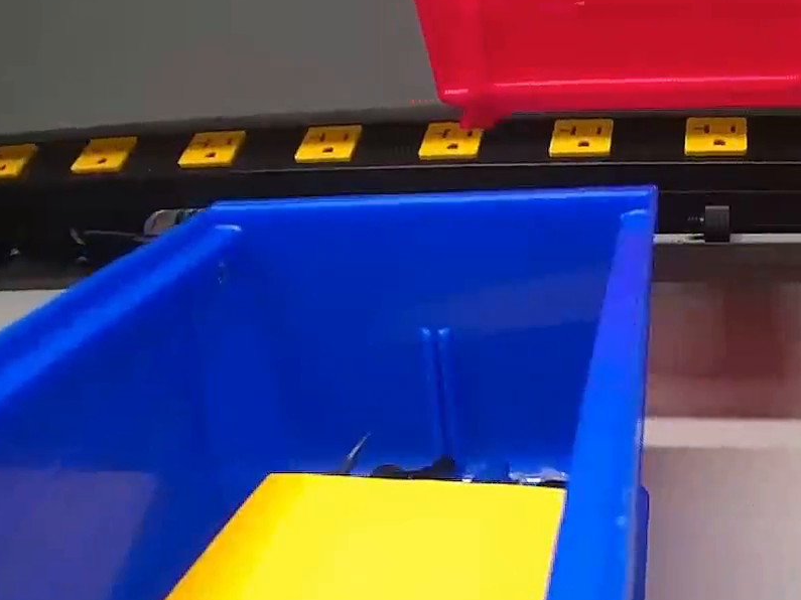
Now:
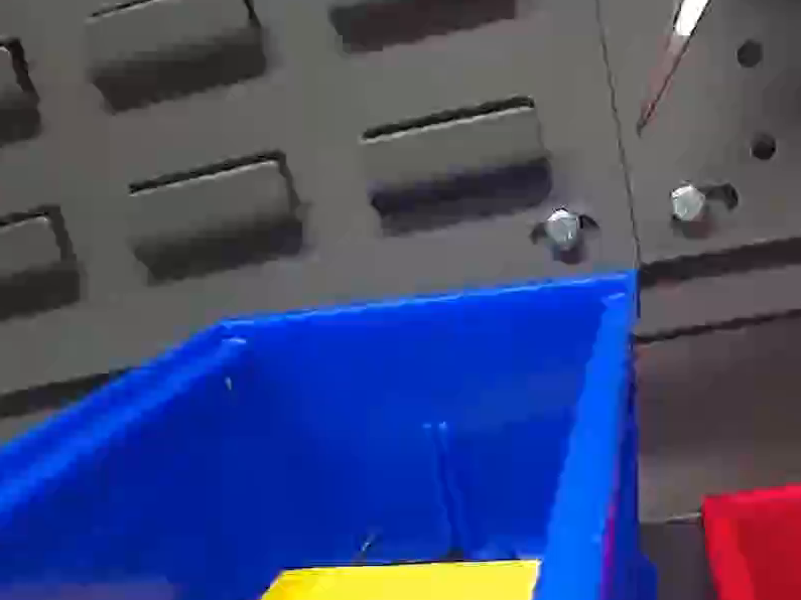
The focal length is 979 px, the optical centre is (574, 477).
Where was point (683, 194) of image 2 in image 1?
out of view
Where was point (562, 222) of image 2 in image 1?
out of view
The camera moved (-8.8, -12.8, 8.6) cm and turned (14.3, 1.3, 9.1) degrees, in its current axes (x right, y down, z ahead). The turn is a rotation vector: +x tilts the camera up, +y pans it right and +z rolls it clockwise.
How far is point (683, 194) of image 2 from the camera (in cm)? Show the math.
Match in image 1: out of view, so can't triangulate
Depth by eye ~ 26.9 cm
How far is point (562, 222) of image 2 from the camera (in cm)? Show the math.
Match in image 1: out of view, so can't triangulate
Depth by eye ~ 27.3 cm
